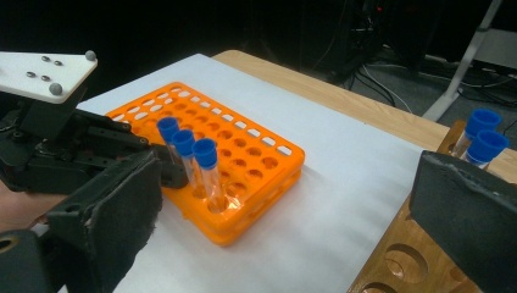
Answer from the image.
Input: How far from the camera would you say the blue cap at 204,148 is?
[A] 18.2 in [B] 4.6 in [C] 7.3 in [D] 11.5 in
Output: [C] 7.3 in
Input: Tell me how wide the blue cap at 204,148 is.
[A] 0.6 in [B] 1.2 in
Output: [A] 0.6 in
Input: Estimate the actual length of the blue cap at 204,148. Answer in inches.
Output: 0.8 in.
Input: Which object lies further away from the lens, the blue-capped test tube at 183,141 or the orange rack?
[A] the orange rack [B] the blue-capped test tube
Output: [A] the orange rack
